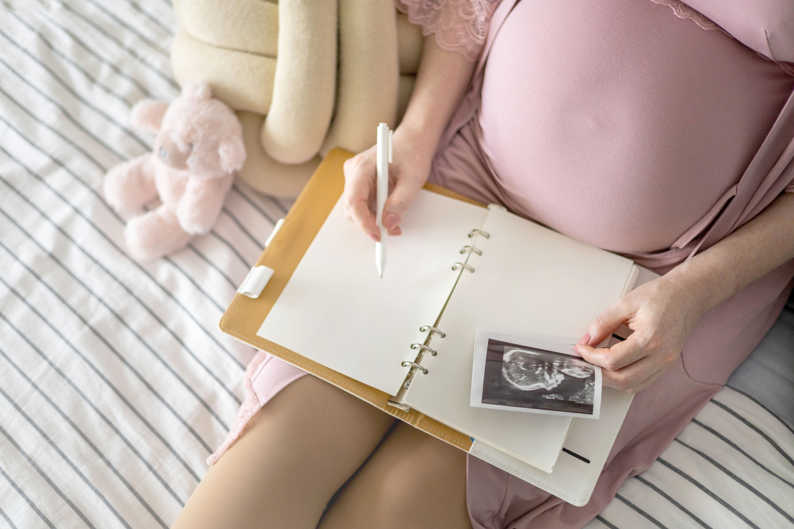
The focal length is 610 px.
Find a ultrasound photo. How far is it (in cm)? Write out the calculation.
Location: (537, 379)
Endpoints: (485, 368), (599, 392)
Size in pixels = √((599 - 485)² + (392 - 368)²) = 116 px
True size ≈ 9.4 cm
Depth = focal length × true size / size in pixels = 610 × 9.4 / 116 = 49.4 cm
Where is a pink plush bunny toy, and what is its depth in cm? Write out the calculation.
Location: (177, 170)
Endpoints: (139, 259), (210, 91)
Size in pixels = √((210 - 139)² + (259 - 91)²) = 182 px
True size ≈ 20.0 cm
Depth = focal length × true size / size in pixels = 610 × 20.0 / 182 = 67.0 cm
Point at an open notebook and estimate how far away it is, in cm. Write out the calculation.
Location: (450, 303)
Endpoints: (272, 243), (628, 402)
Size in pixels = √((628 - 272)² + (402 - 243)²) = 390 px
True size ≈ 34.7 cm
Depth = focal length × true size / size in pixels = 610 × 34.7 / 390 = 54.3 cm
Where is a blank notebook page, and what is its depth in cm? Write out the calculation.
Location: (517, 303)
Endpoints: (468, 434), (558, 234)
Size in pixels = √((558 - 468)² + (434 - 234)²) = 219 px
True size ≈ 19.4 cm
Depth = focal length × true size / size in pixels = 610 × 19.4 / 219 = 54.0 cm
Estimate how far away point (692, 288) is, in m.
0.51
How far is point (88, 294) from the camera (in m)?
0.67
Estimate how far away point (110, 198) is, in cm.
69.5
